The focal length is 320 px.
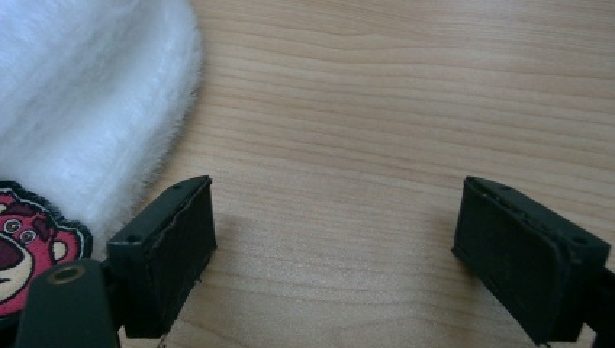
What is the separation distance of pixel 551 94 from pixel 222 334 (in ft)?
0.50

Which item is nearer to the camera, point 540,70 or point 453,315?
point 453,315

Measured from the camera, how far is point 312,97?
129mm

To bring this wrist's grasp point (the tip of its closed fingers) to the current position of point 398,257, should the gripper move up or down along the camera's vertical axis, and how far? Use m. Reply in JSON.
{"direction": "down", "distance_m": 0.019}

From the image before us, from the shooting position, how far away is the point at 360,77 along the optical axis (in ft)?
0.44

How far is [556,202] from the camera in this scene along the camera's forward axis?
10.6cm

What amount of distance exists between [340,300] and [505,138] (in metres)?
0.09

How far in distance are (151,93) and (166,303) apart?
0.271 feet

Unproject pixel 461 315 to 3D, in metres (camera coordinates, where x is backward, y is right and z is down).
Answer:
(-0.089, 0.044, 0.041)

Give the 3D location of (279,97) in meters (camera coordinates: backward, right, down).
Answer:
(-0.129, -0.011, -0.031)

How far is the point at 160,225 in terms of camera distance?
0.06m

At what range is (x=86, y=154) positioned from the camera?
9.9 centimetres

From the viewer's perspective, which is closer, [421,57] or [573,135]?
[573,135]

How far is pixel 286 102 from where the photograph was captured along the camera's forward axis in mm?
128

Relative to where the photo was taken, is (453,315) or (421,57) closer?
(453,315)

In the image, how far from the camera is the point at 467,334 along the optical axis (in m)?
0.09

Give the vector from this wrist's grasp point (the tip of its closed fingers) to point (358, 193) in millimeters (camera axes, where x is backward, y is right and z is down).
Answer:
(4, 9, 0)

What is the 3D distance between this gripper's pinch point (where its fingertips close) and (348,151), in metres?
0.02

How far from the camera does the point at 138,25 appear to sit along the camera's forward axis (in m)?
0.12

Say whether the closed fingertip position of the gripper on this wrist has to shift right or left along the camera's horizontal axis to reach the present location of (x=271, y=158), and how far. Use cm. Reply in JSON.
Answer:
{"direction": "left", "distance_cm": 2.2}

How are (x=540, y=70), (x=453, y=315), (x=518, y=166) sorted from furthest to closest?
(x=540, y=70) > (x=518, y=166) > (x=453, y=315)

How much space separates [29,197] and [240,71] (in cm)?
8.6

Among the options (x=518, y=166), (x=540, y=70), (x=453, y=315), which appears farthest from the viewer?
(x=540, y=70)

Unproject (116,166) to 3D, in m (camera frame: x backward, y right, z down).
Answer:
(-0.103, -0.063, -0.003)

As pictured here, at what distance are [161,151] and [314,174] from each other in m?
0.06

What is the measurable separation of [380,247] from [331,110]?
0.185ft

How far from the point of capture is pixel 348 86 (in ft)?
0.43
